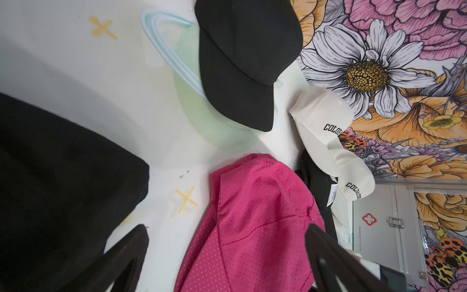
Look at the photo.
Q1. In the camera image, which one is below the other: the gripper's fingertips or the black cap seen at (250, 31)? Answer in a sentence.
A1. In the camera image, the gripper's fingertips are below the black cap seen at (250, 31).

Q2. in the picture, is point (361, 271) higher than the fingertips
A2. Nope.

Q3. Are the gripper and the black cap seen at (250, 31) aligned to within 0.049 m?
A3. nope

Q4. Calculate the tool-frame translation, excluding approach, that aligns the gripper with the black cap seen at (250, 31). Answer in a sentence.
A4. The in-plane displacement from the gripper axis to the black cap seen at (250, 31) amounts to 0.035 m to the right and 0.115 m up.

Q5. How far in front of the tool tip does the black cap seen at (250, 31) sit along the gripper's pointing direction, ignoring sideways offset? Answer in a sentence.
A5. Ignoring sideways offset, the black cap seen at (250, 31) is ahead of the fingertips along the gripper's pointing direction by 0.240 m.

